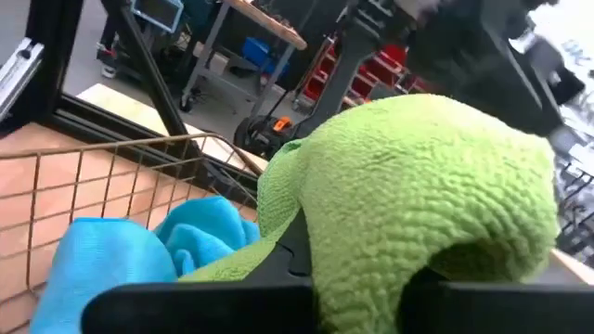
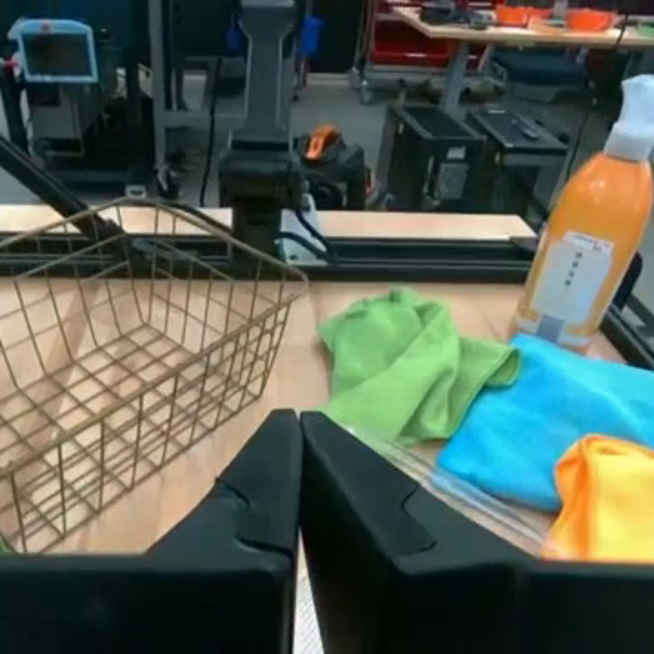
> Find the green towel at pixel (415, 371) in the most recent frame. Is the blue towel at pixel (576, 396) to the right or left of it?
right
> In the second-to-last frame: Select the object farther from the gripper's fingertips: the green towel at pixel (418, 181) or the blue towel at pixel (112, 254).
the blue towel
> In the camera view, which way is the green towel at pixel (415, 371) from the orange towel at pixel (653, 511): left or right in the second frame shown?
left
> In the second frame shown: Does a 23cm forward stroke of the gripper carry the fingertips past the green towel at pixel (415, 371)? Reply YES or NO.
NO
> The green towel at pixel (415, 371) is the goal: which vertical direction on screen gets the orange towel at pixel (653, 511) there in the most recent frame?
up
